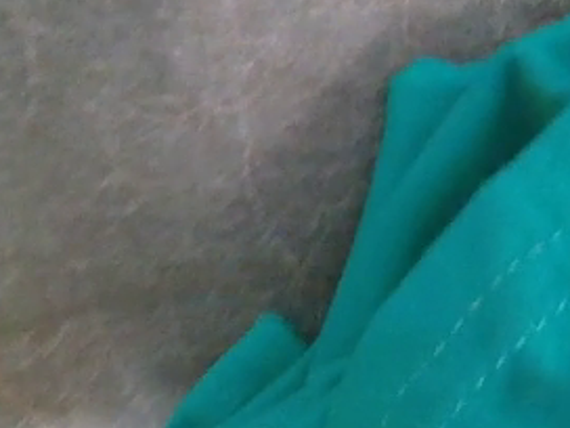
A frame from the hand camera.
Operator: For the point at (449, 380) and the point at (68, 7), whose distance to the camera is larger?
Robot: point at (68, 7)
Operator: Say which is nearer to the lens: the point at (86, 359) or the point at (499, 208).
Robot: point at (499, 208)
Operator: depth from camera for the point at (124, 254)
In centimeters, please. Leave out the unit.
Robot: 11.6
Operator: What's the camera depth reading for the point at (34, 418)? In centimeters, please. Leave out the unit.
Robot: 11.7
Operator: At what distance from the camera does the point at (558, 49) appear? In centimeters, please. Leave out the unit.
Robot: 10.7
Operator: Judging from the image, how far is the point at (124, 254) from the point at (449, 380)? In centimeters, please. Leave out the unit.
Robot: 5.3
Operator: Between the point at (68, 7) and the point at (34, 418), what's the distance? In centimeters, please. Leave out the unit.
Robot: 5.5
